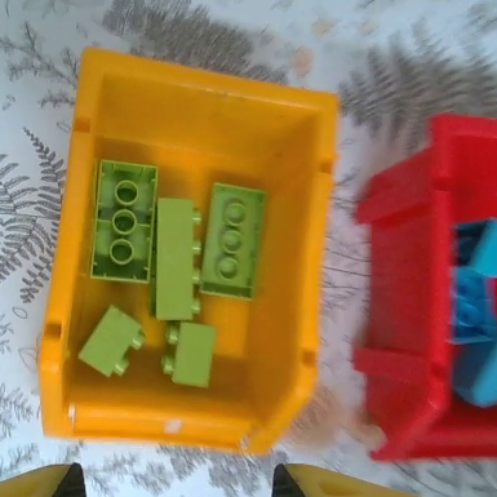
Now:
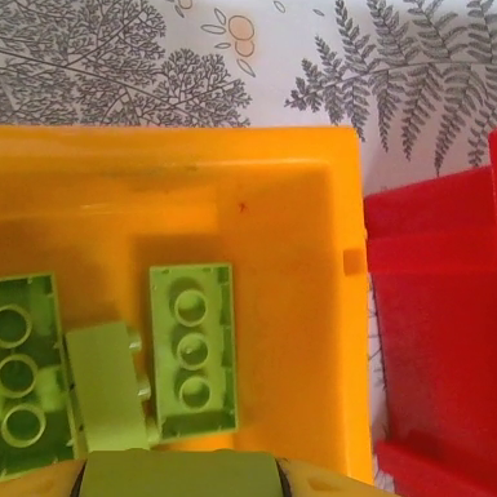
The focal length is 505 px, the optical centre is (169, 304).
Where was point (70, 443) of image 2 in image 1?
[146, 270]
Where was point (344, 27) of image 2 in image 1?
[373, 67]
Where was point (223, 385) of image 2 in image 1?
[249, 269]
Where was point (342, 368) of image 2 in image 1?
[311, 224]
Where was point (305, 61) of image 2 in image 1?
[341, 84]
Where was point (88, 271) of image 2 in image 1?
[176, 184]
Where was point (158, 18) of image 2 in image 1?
[248, 45]
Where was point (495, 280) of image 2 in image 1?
[427, 210]
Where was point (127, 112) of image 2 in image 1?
hidden
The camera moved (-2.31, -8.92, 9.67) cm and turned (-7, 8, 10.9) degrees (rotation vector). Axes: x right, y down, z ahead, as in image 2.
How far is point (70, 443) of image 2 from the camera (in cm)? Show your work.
Match in image 1: (146, 270)
Lens distortion: small
Without the rotation = (146, 270) rotated by (7, -8, -10.9) degrees = (62, 218)
Shift in y = 218 - 443 = -225 px
Pixels from centre = 218 - 304 = -86 px
Depth = (focal length · move down - pixels from centre · move ahead) / shift = (505 · (-8.92) - (-86) · 9.67) / (-225) = (-4504.6 - (-831.62)) / (-225) = -3672.98 / (-225) = 16.3 cm
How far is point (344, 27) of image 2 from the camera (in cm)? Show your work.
Match in image 1: (373, 67)
Lens distortion: small
Without the rotation = (373, 67) rotated by (7, -8, -10.9) degrees = (252, -31)
Shift in x = 252 - 344 = -92 px
Pixels from centre = 252 - 169 = 83 px
Depth = (focal length · move right - pixels from centre · move ahead) / shift = (505 · (-2.31) - 83 · 9.67) / (-92) = (-1166.55 - 802.61) / (-92) = -1969.16 / (-92) = 21.4 cm
